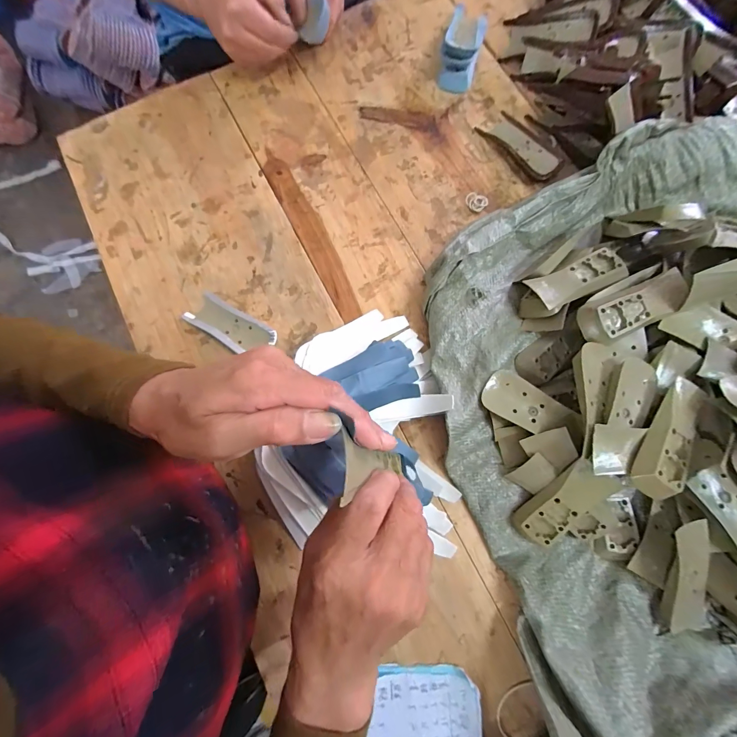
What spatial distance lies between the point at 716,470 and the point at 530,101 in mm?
505

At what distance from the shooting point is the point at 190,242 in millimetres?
437

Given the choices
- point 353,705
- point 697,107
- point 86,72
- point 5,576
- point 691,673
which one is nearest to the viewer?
point 5,576

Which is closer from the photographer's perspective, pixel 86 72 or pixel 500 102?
pixel 500 102

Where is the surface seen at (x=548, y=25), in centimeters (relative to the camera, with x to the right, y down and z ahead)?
(23.7, -45.2, 45.2)

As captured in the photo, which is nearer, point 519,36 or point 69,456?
point 69,456

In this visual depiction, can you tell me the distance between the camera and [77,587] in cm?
16.2

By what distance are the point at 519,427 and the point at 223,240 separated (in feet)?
1.37

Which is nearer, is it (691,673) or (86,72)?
(691,673)

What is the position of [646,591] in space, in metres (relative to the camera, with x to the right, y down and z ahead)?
(0.273, 0.219, 0.338)

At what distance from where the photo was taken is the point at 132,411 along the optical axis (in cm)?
19.7

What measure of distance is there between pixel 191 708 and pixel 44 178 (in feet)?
5.95

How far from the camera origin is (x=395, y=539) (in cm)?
18.8

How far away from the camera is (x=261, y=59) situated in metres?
0.46

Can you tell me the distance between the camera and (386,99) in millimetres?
485

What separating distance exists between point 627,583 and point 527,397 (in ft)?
0.68

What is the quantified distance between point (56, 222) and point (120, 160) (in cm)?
116.9

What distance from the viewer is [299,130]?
47.4 cm

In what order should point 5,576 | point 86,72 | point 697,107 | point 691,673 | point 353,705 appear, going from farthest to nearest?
point 86,72
point 697,107
point 691,673
point 353,705
point 5,576

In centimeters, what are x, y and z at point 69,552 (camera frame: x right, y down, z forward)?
(-14.0, 8.6, 16.0)

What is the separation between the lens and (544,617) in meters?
0.32

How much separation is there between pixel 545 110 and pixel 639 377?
0.39 meters

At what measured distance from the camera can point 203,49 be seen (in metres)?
0.63
